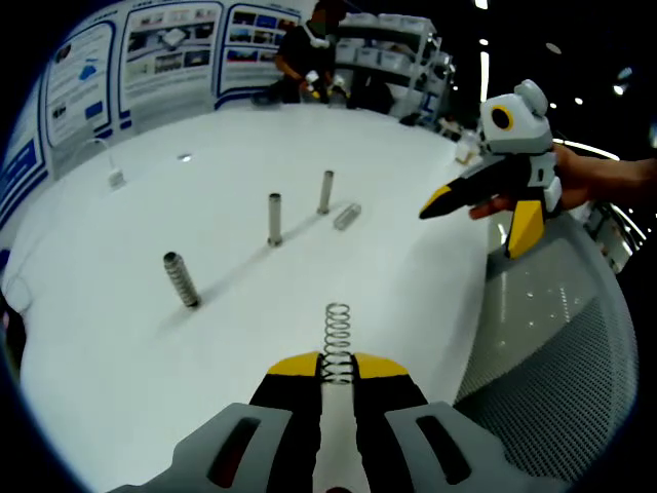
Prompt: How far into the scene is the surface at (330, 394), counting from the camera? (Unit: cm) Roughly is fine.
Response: Around 13 cm.

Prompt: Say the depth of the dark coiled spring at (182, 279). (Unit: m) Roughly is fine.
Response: Somewhere near 0.13 m.

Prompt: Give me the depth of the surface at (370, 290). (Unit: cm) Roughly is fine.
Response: Around 20 cm.

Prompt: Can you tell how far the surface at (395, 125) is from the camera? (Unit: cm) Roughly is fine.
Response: 107 cm or so.

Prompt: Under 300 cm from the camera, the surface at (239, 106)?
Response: yes

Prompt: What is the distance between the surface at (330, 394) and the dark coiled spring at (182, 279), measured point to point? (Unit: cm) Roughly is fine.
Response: Estimated: 13 cm.

